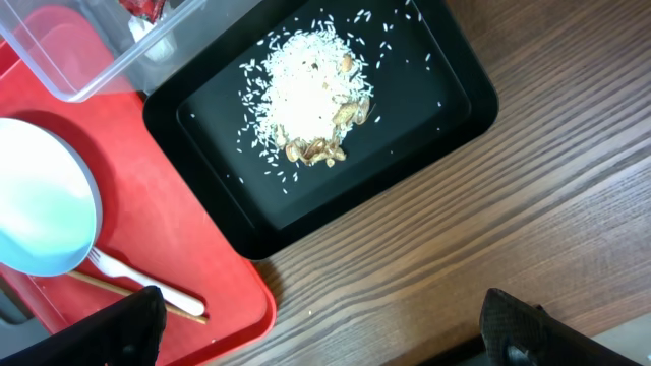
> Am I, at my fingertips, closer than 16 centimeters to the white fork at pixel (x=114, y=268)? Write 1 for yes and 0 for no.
0
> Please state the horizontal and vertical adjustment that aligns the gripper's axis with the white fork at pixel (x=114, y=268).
left by 24.8 centimeters, down by 18.4 centimeters
